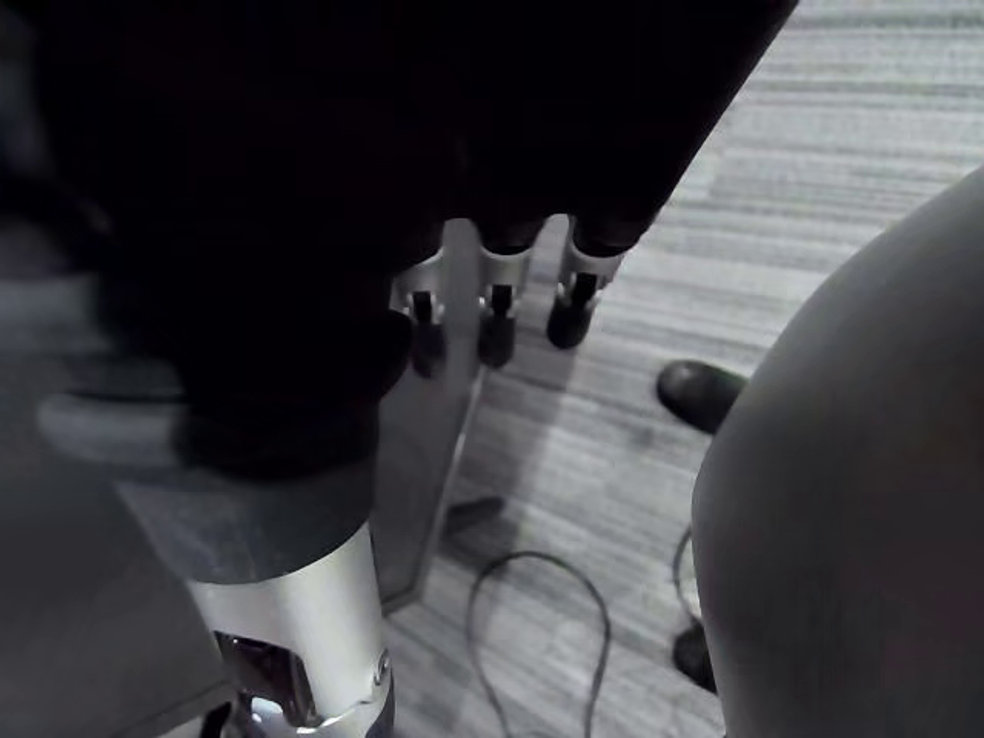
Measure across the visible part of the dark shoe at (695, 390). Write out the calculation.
True size ~ 7.0 cm
Opposite edges: (679, 417), (711, 364)
Size in the image = sqrt((711 - 679)**2 + (417 - 364)**2) = 62 px
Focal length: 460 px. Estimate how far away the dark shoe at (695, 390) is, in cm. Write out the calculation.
Depth = focal length * true size / size in the image = 460 * 7.0 / 62 = 51.9 cm
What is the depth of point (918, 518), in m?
0.100
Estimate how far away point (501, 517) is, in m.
0.648
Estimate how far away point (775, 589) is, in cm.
13.5
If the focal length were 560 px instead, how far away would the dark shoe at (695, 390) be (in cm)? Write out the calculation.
Depth = focal length * true size / size in the image = 560 * 7.0 / 62 = 63.2 cm
